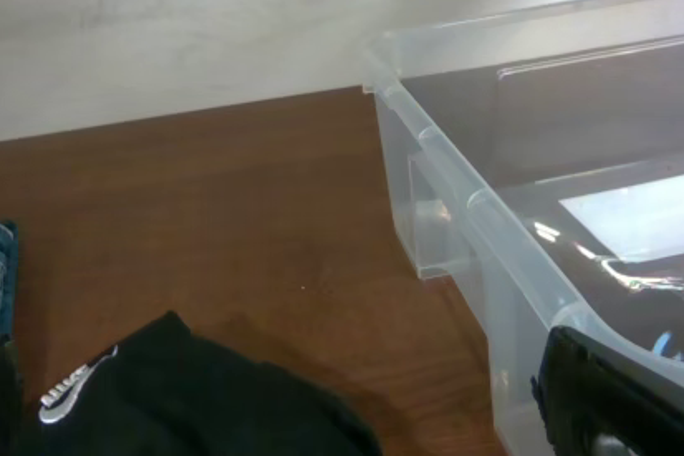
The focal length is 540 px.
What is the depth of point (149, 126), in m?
0.61
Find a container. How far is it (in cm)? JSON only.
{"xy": [598, 120], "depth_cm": 38.2}
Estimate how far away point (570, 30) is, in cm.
34.8
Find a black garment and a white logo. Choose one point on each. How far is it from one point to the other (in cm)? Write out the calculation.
Black garment: pixel (178, 407), depth ≈ 23.7 cm
White logo: pixel (60, 398), depth ≈ 23.4 cm
Offset in the image plane ≈ 5.1 cm
Depth offset = 23.7 − 23.4 = 0.3 cm
Straight-line distance = √(offset in the image plane² + depth offset²) = √(5.1² + 0.3²) = 5.1 cm
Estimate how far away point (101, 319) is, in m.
0.35
